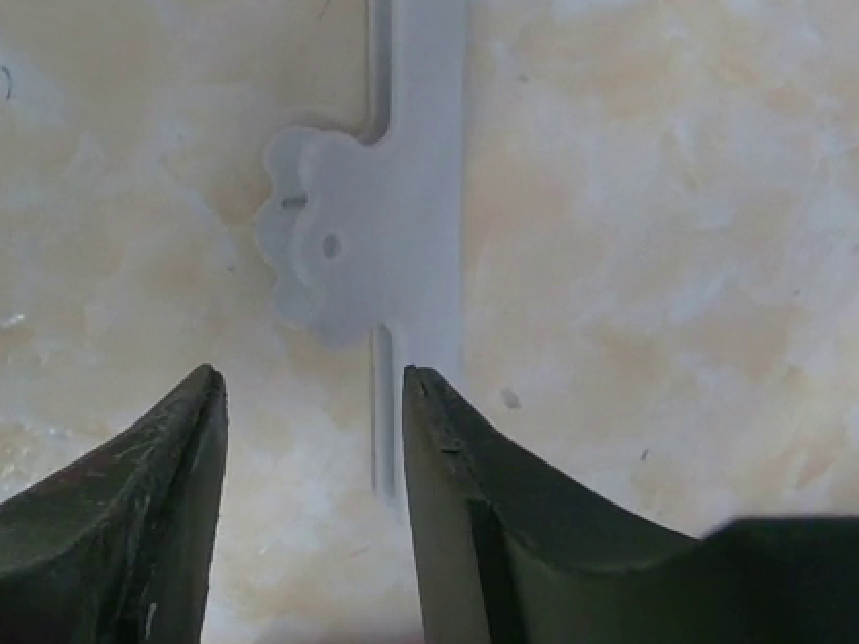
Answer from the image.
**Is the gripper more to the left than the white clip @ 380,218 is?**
yep

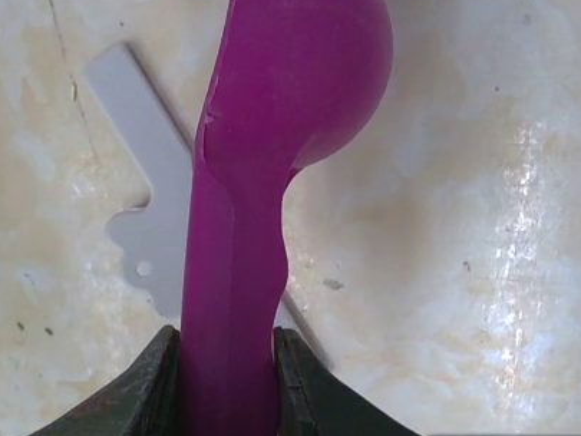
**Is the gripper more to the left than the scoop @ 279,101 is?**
yep

